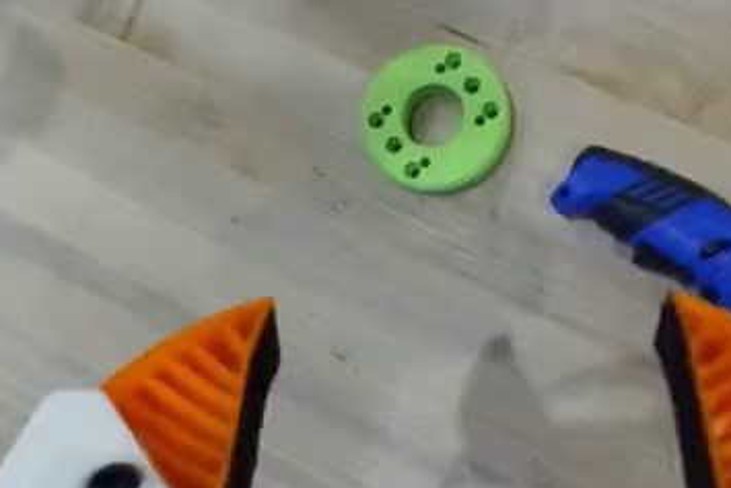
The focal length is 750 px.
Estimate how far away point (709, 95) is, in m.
0.436
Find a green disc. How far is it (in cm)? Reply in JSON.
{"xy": [433, 71], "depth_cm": 44.4}
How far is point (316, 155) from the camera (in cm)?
47.4
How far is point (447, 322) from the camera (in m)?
0.450
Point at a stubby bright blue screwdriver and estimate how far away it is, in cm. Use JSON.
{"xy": [699, 239], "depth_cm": 39.0}
